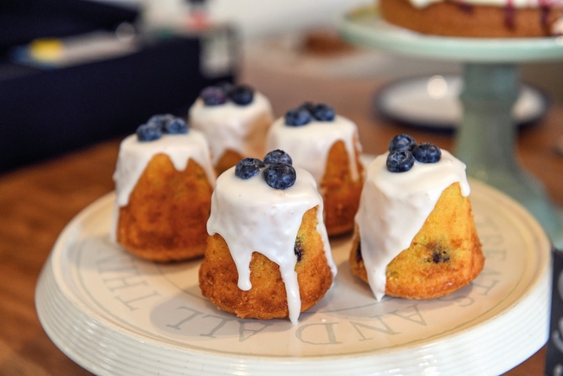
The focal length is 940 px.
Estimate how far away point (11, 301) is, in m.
0.568
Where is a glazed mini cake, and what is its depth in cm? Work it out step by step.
Pixel: (267, 242)
Edges: (265, 318), (268, 153)
Apparent span = sqrt((268 - 265)**2 + (318 - 153)**2) = 165 px
Real span ~ 8.5 cm
Depth = focal length * real span / apparent span = 940 * 8.5 / 165 = 48.4 cm
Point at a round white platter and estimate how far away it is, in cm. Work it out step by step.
Pixel: (323, 337)
Edges: (39, 313), (548, 309)
Apparent span = sqrt((548 - 39)**2 + (313 - 309)**2) = 509 px
Real span ~ 25.9 cm
Depth = focal length * real span / apparent span = 940 * 25.9 / 509 = 47.8 cm
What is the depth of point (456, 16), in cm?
64.3
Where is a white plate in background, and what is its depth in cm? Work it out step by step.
Pixel: (446, 102)
Edges: (375, 100), (548, 106)
Apparent span = sqrt((548 - 375)**2 + (106 - 100)**2) = 173 px
Real span ~ 17.0 cm
Depth = focal length * real span / apparent span = 940 * 17.0 / 173 = 92.4 cm
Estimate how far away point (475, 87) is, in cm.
66.8
